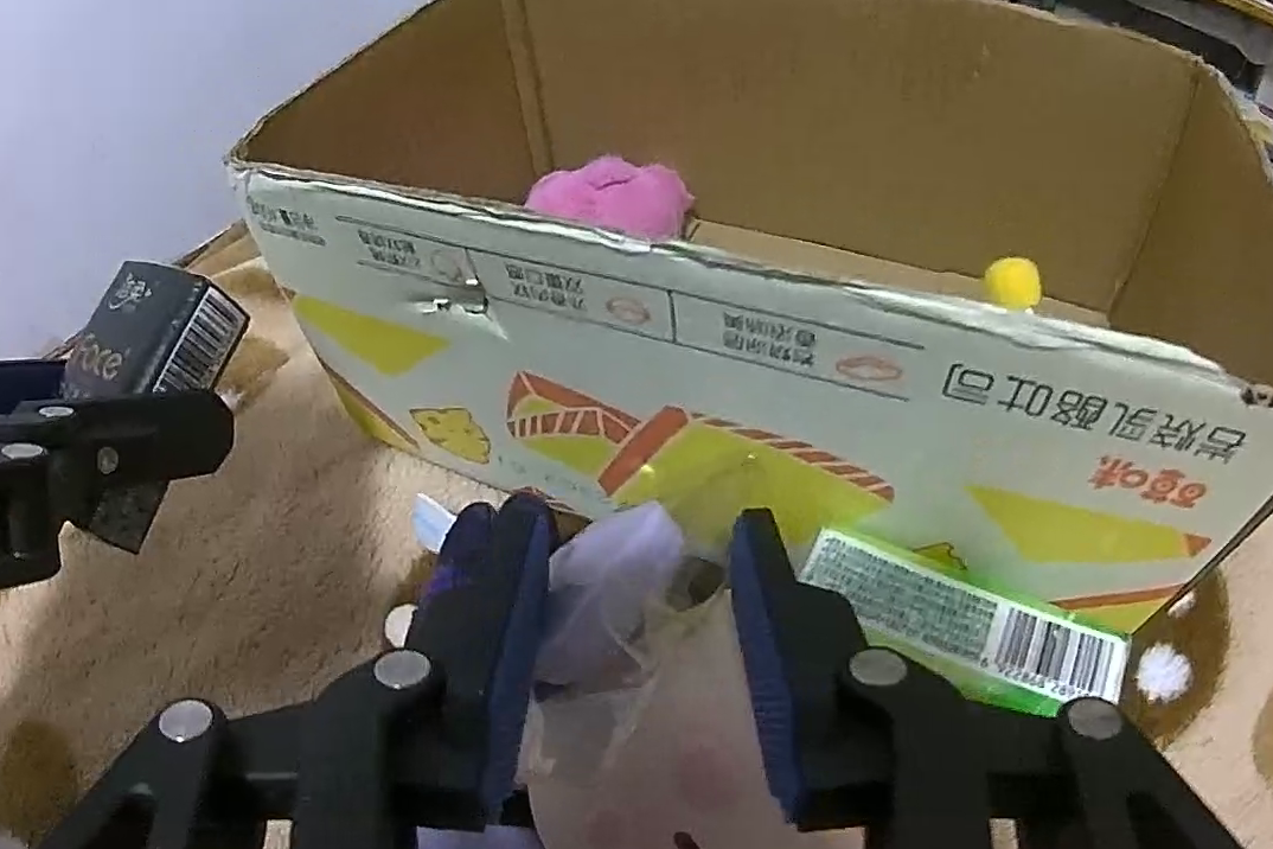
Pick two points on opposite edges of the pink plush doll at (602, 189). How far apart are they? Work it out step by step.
Real size ≈ 5.1 cm
Endpoints: (545, 175), (687, 210)
Size in the image = √((687 − 545)² + (210 − 175)²) = 146 px
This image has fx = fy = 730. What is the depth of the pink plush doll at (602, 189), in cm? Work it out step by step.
Depth = focal length × real size ÷ size in the image = 730 × 5.1 ÷ 146 = 25.5 cm
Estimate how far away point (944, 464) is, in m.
0.13
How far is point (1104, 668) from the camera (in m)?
0.12
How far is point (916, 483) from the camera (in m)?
0.13
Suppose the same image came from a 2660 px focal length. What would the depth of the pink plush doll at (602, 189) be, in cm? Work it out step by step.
Depth = focal length × real size ÷ size in the image = 2660 × 5.1 ÷ 146 = 92.9 cm
